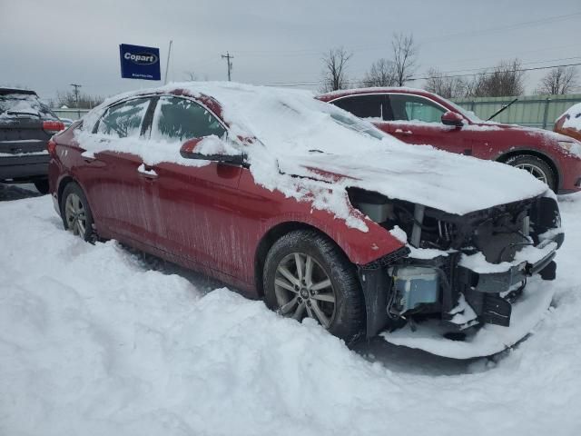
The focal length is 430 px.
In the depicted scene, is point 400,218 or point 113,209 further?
point 113,209

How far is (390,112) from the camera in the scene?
6543 mm

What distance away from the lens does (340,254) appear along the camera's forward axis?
2.37 meters

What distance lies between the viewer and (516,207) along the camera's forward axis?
2.59 m

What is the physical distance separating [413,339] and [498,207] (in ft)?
2.87

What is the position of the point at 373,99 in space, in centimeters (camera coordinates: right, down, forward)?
(128, -183, 664)

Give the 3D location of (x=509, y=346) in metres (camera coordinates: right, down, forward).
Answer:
(1.16, 0.68, 2.28)

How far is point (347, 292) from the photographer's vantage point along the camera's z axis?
232cm

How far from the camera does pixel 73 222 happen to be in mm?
4473

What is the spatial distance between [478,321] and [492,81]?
1743 inches

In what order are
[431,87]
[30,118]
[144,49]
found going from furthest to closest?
[431,87]
[144,49]
[30,118]

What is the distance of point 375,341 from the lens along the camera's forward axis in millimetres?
2768

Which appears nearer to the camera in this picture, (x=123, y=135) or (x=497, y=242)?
(x=497, y=242)

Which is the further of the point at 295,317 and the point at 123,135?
the point at 123,135

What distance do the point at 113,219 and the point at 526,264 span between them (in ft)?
10.8

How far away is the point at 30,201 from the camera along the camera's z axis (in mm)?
5922

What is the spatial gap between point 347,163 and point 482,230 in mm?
884

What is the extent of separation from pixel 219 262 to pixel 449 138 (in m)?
4.34

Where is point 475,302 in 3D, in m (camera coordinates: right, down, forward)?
(0.97, 0.44, 2.26)

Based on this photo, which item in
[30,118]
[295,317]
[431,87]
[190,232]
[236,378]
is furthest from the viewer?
[431,87]

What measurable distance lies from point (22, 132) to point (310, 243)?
5790mm

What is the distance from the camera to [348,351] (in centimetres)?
236

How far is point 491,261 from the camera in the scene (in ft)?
7.47
